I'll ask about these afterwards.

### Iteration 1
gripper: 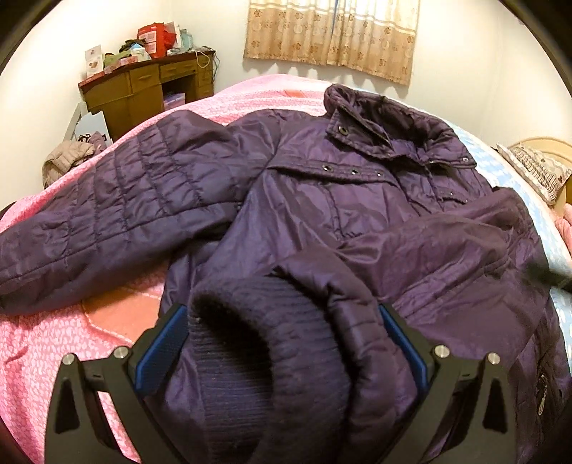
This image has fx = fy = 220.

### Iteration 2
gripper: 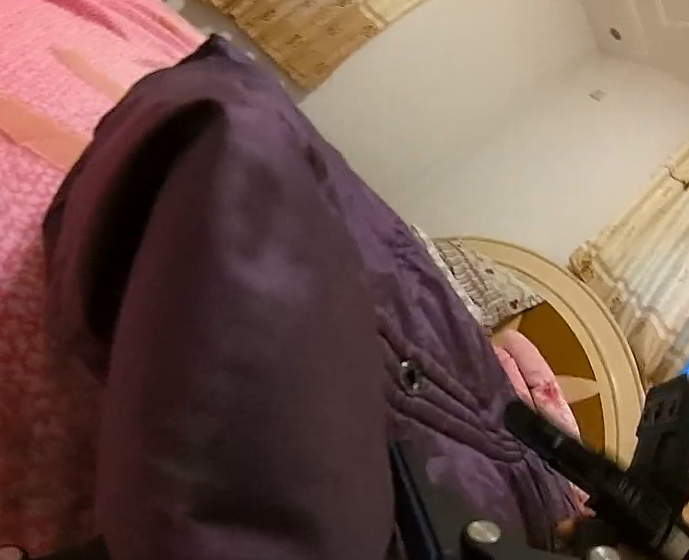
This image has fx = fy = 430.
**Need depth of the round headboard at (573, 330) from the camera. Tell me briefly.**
1.437 metres or so.

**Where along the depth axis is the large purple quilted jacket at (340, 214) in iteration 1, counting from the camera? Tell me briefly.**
Approximately 0.145 metres.

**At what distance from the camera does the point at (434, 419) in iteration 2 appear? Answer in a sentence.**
I'd say 0.178 metres.

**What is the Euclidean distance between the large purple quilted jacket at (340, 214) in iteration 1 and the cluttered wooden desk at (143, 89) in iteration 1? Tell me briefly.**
Straight line: 1.460 metres.

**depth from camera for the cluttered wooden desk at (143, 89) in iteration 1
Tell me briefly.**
Looks like 0.882 metres.

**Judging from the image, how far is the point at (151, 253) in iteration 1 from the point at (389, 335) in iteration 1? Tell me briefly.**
Around 0.123 metres, point to point.

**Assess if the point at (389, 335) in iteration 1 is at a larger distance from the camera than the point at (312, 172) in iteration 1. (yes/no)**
no

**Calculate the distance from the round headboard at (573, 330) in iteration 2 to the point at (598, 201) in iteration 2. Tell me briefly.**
Somewhere around 0.786 metres.

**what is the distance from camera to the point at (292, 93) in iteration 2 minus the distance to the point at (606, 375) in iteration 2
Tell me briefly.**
0.822 metres, approximately.

